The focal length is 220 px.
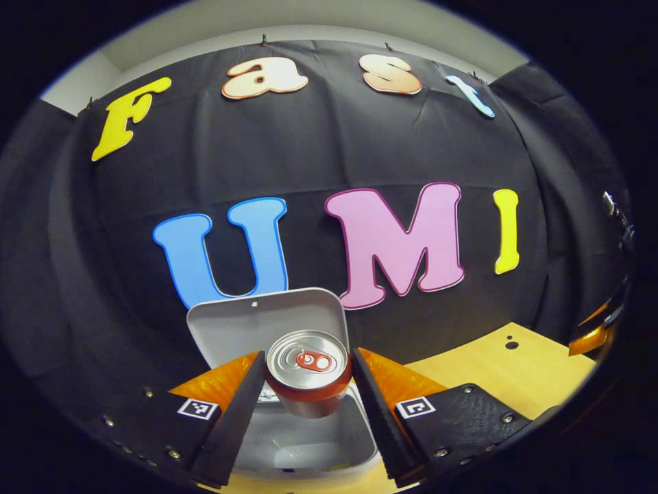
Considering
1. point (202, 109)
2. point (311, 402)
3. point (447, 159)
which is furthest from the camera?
point (447, 159)

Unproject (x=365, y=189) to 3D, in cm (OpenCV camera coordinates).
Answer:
(8.5, -14.6, 47.7)

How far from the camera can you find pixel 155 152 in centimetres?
38.1

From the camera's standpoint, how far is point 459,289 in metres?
0.54

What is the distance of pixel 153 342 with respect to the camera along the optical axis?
0.43 metres

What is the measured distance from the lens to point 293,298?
0.23 m

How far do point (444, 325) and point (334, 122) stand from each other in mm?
712

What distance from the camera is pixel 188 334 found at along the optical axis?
0.45 m

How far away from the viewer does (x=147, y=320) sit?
42.1 cm

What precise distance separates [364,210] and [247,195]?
26.0cm

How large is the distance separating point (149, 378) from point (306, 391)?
75.2cm

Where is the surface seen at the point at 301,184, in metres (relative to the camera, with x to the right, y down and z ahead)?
(-0.057, -0.156, 0.458)

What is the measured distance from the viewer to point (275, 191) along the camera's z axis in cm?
44.8

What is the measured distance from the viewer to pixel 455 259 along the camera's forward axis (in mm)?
525

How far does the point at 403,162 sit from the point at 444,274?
341 mm

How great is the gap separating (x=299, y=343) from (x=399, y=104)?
685mm

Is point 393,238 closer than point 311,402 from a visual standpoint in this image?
No

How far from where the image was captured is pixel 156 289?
1.363 feet

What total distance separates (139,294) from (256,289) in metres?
0.34

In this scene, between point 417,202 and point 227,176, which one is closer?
point 227,176

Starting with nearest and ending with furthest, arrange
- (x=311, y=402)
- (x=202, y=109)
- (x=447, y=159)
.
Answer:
1. (x=311, y=402)
2. (x=202, y=109)
3. (x=447, y=159)

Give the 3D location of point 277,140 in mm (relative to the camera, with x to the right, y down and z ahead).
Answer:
(-112, -283, 445)
